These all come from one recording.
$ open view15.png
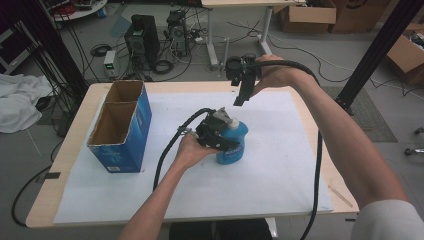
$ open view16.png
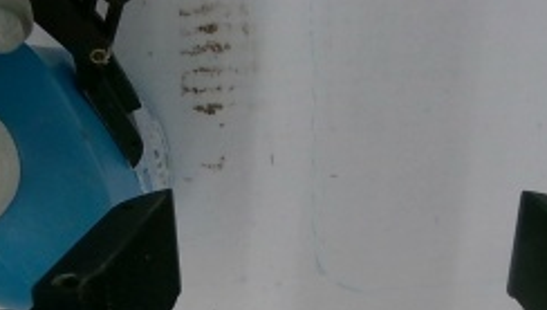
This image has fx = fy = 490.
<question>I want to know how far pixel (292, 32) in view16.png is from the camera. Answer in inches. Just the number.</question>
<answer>11.5</answer>
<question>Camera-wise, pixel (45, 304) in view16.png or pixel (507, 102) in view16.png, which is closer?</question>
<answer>pixel (45, 304) in view16.png</answer>
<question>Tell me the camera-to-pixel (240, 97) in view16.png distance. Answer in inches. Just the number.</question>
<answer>11.5</answer>
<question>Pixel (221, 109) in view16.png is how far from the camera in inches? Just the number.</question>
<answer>11.5</answer>
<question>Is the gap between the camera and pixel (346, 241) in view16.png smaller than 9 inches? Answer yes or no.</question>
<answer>No.</answer>
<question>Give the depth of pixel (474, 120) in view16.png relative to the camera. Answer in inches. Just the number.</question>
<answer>12.1</answer>
